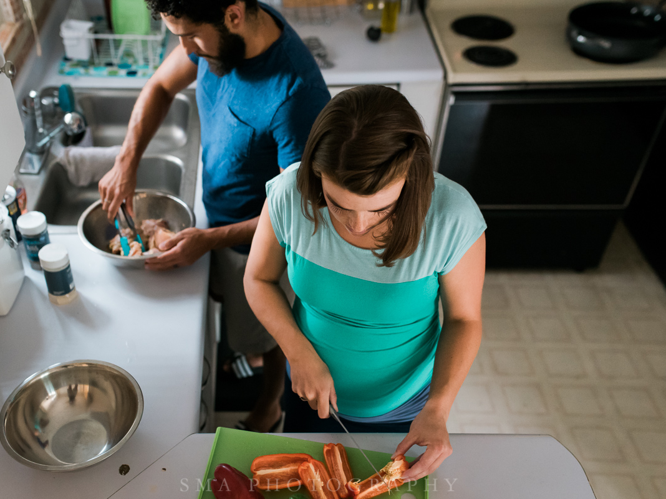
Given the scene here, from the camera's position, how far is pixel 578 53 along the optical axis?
2.34 m

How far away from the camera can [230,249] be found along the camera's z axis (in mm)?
1702

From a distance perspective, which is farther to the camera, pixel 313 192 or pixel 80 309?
pixel 80 309

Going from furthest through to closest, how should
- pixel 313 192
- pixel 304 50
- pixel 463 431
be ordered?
pixel 463 431 > pixel 304 50 > pixel 313 192

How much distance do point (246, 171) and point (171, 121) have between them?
0.81 meters

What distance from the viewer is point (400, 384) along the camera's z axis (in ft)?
4.21

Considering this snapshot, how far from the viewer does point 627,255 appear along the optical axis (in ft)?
9.56

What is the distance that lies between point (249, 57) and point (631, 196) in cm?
210

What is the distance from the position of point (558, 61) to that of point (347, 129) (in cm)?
176

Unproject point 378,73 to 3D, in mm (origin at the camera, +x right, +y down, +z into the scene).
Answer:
(169, -649, 2210)

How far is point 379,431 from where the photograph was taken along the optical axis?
4.49 ft

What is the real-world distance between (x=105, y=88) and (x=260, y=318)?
132 cm

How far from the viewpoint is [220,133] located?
1475 millimetres

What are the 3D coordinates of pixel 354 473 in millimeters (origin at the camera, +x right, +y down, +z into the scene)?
(37, 391, 1045)

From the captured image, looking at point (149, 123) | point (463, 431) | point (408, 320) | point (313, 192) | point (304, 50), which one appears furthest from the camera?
point (463, 431)

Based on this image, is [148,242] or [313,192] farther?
[148,242]

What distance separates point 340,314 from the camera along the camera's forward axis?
1181mm

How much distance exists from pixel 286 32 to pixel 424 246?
0.68m

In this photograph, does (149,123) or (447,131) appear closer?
(149,123)

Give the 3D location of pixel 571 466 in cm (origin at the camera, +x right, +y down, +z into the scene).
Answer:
(43, 39, 108)

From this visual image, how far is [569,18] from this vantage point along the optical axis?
2.39m

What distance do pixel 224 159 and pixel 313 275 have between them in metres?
0.50

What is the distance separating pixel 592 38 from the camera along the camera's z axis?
2238 mm
